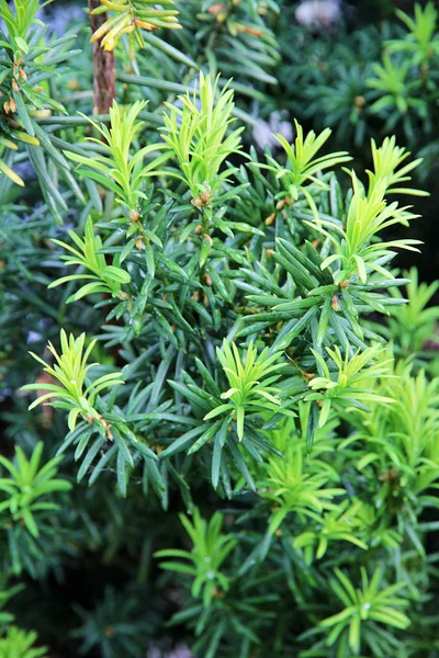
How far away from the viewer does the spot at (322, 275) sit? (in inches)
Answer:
Roughly 15.4 inches.
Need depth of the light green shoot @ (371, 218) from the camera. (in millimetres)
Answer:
Depth: 386 millimetres.
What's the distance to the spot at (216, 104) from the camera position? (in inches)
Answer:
The depth is 16.1 inches.
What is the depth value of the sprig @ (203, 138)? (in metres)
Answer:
It's 0.398 metres away.
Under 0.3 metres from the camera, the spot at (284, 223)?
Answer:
nope
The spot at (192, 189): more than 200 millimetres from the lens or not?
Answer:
yep
